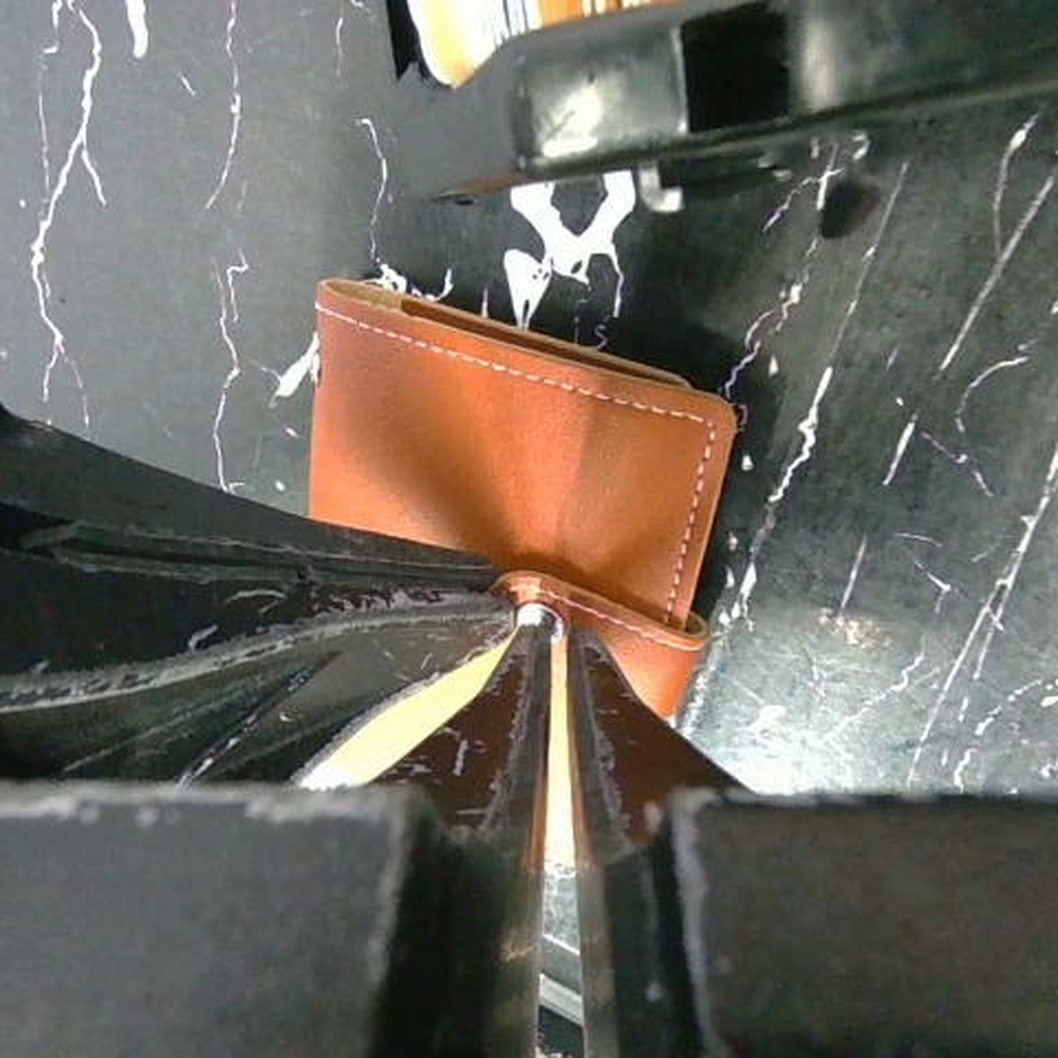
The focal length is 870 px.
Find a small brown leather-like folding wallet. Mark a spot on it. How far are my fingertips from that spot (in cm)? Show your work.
Where the fingertips would meet: at (560, 651), depth ≈ 14.9 cm
Small brown leather-like folding wallet: at (549, 457), depth ≈ 14.3 cm
Forward = object depth − fingertip depth = 14.3 − 14.9 = -0.6 cm
Right of the fingertips ≈ -0.2 cm
Down from the fingertips ≈ -3.3 cm
Total distance = √(forward² + right² + down²) = √((-0.6)² + (-0.2)² + (-3.3)²) = 3.4 cm
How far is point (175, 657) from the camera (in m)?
0.10
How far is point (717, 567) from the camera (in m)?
0.16
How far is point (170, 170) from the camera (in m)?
0.17
